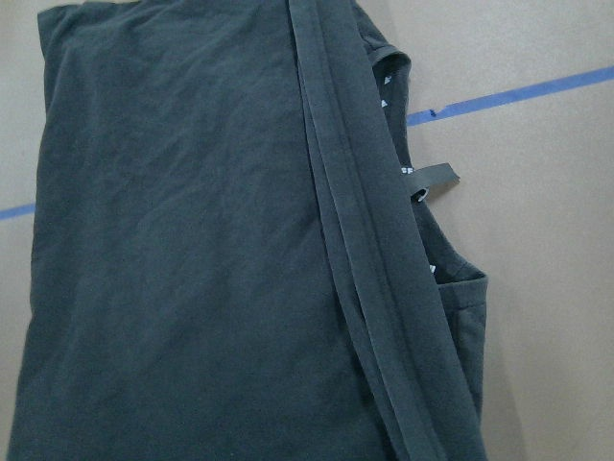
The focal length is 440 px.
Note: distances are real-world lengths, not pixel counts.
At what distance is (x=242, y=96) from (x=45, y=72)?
0.230 m

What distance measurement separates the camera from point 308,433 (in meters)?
0.274

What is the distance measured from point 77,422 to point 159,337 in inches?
3.34

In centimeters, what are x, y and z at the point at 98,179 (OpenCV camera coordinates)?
(-18.2, -4.3, 38.5)

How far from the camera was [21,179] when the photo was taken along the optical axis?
0.429 m

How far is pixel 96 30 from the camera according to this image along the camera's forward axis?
42.6 centimetres

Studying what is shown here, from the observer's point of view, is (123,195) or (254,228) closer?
(254,228)

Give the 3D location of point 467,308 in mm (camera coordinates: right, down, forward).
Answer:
(96, 48, 268)

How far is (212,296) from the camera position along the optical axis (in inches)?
12.74

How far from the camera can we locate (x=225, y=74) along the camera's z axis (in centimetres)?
36.9

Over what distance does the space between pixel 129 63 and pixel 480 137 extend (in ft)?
1.008

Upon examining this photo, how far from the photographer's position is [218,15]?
40.8 cm

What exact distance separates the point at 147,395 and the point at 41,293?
131 millimetres

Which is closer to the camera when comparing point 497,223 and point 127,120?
point 497,223

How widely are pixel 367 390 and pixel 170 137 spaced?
25.4cm

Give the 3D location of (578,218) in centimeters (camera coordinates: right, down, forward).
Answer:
(16.9, -0.7, 27.7)

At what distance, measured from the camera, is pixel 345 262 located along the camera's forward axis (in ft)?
0.967

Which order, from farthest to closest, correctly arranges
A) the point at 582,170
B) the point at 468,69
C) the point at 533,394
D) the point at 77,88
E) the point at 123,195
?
the point at 77,88
the point at 123,195
the point at 468,69
the point at 582,170
the point at 533,394

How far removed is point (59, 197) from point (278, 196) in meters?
0.207

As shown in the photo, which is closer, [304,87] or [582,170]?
[582,170]

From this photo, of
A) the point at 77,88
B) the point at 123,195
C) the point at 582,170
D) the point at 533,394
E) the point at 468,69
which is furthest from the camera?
the point at 77,88

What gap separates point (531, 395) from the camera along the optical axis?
254 mm

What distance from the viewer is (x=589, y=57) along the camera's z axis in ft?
1.016
